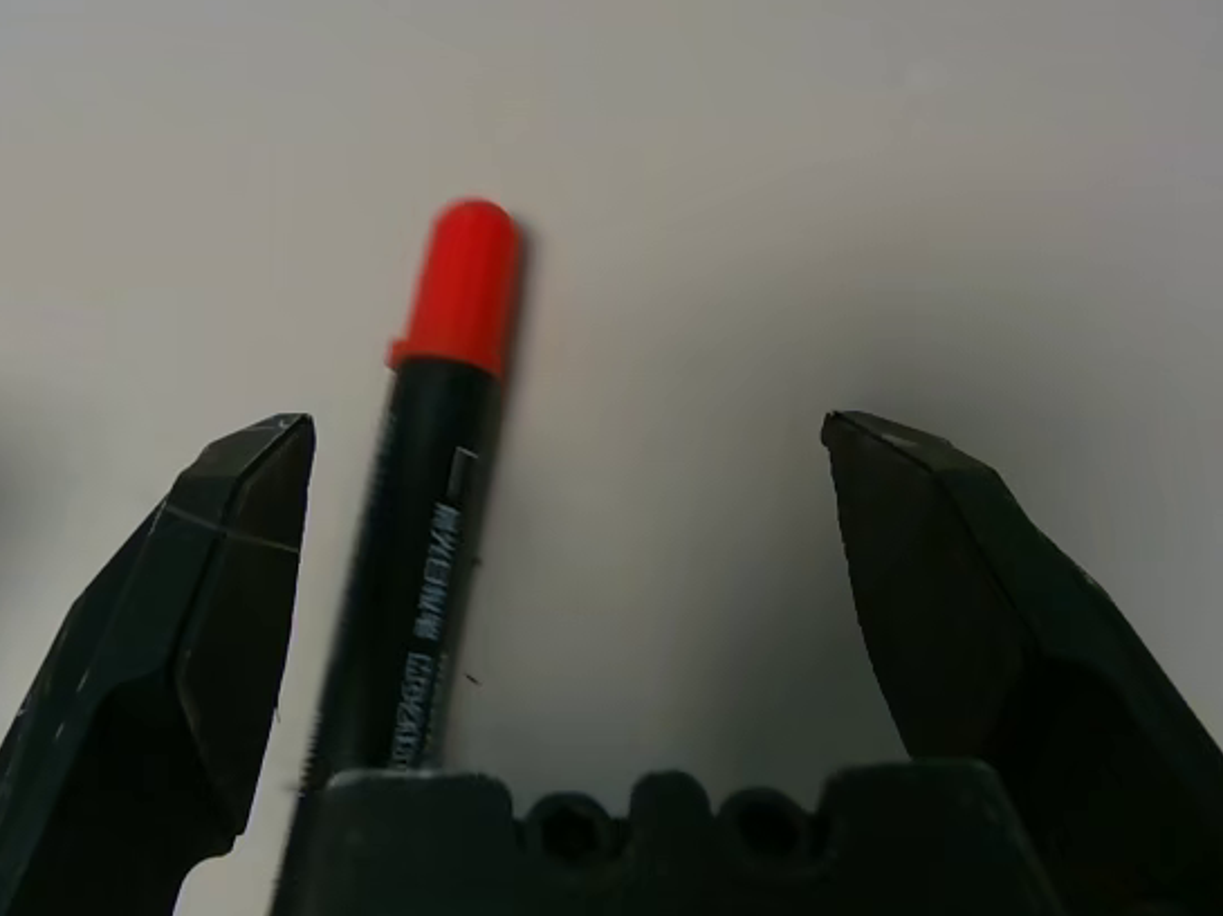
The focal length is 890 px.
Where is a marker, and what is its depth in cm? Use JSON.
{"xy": [382, 708], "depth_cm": 12.6}
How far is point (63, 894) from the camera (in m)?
0.06
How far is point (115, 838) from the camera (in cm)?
7.0
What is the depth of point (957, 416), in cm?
14.3
